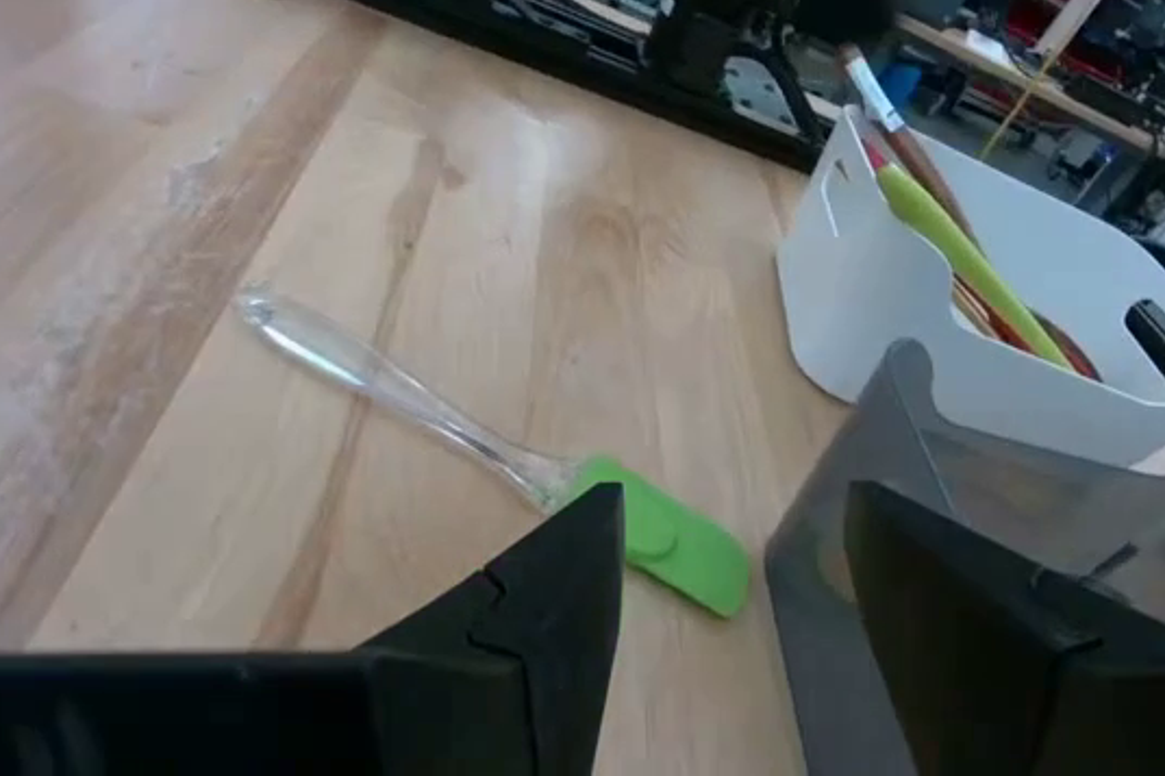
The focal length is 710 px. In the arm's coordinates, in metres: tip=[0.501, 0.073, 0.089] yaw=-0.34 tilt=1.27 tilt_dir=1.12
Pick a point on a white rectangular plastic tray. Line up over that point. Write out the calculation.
White rectangular plastic tray: pixel (1053, 277)
Going straight down, the gripper lands at: (570, 753)
Offset right in the image ≈ 0.221 m
Offset up in the image ≈ 0.259 m
Image right, in the arm's axes = (cos(yaw), sin(yaw)) = (cos(-0.34), sin(-0.34)) = (0.943, -0.333)
Image up, in the arm's axes = (-sin(yaw), cos(yaw)) = (0.333, 0.943)
Move = offset right × image right + offset up × image up = 0.221 × (0.943, -0.333) + 0.259 × (0.333, 0.943) = (0.295, 0.171) m
New position = tip + move = (0.501, 0.073) + (0.295, 0.171) = (0.796, 0.244) m
Length of the move = √(0.295² + 0.171²) = 0.341 m
Lined up before the move (within 0.02 m)? 0.341 ≥ 0.02, so no
